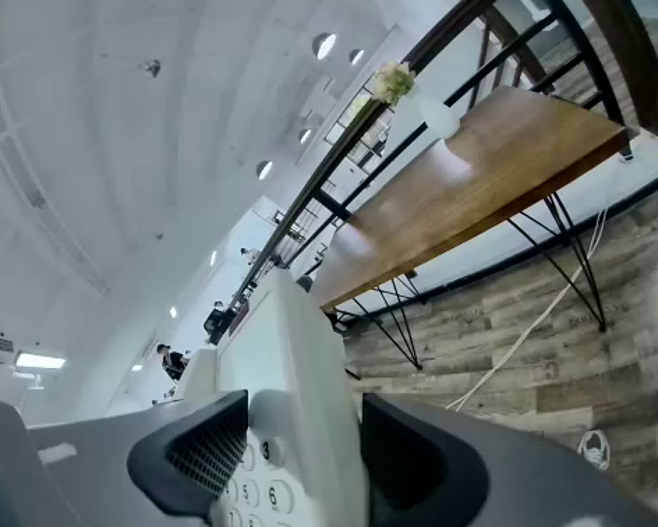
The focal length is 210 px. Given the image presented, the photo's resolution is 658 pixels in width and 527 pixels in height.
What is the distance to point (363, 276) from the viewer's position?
0.769 metres

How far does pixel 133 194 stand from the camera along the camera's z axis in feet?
11.404

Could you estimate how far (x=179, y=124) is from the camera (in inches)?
143.35

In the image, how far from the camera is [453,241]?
1.646 feet

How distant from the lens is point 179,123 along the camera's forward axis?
3.615 meters

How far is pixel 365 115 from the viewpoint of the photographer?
42.33 inches
